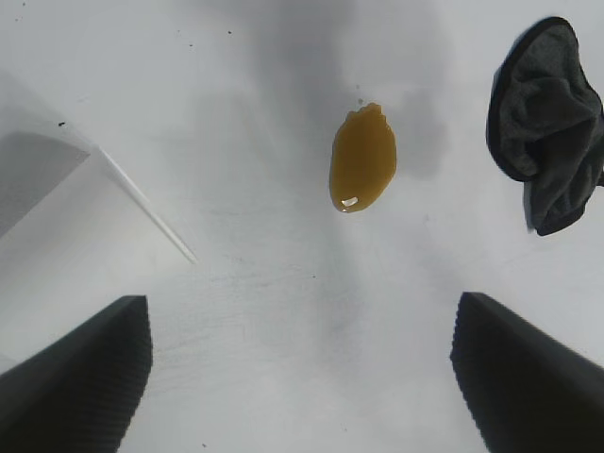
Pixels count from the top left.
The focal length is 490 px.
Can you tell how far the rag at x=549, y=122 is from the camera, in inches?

14.3

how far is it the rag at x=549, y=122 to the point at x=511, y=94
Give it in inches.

1.4

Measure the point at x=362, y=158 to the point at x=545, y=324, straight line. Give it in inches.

9.5

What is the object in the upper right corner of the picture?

a crumpled dark grey cloth

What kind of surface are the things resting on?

They are resting on a flat, whitish surface with small dark specks.

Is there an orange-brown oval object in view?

Yes, there is an orange-brown oval object in view.

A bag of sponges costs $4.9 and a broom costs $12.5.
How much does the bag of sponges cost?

The bag of sponges costs $4.9.

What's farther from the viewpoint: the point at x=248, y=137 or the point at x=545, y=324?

point at x=545, y=324

